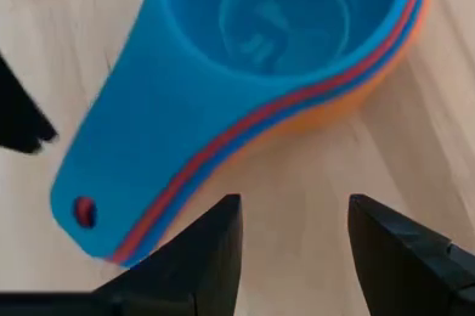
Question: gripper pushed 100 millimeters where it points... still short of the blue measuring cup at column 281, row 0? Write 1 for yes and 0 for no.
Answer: 0

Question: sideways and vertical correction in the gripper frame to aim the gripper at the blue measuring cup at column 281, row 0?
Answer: left by 3 millimeters and up by 53 millimeters

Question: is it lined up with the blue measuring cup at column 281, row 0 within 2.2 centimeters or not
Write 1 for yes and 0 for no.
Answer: 0

